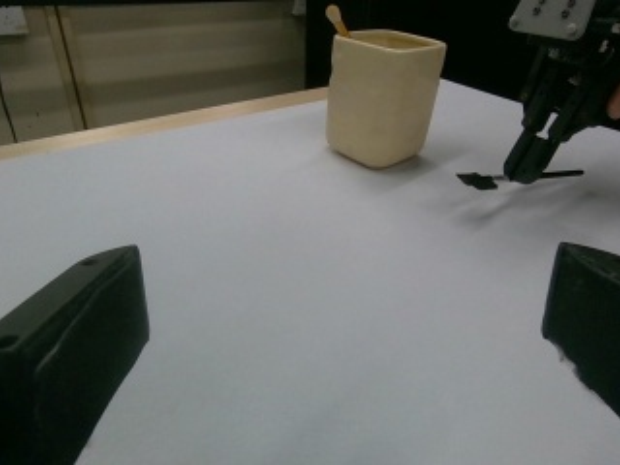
The range from the camera to point 529,188 is 39.6 centimeters.
The actual distance between point 396,297 and point 529,188 is close to 21.9 centimeters.
Between point 157,353 and point 444,165, the distance is 32.7 centimeters.
